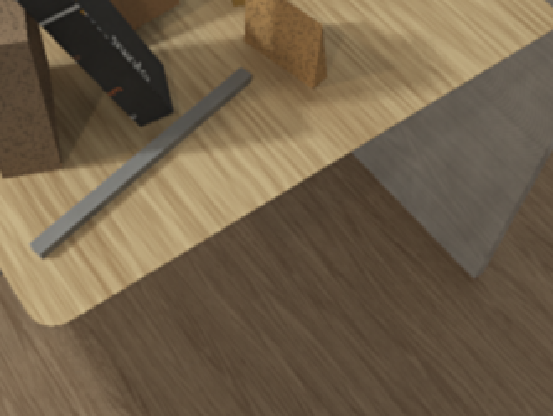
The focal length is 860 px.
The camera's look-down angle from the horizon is 59 degrees.
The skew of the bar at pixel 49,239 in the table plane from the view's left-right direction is 49 degrees.
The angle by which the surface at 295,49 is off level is 90 degrees.
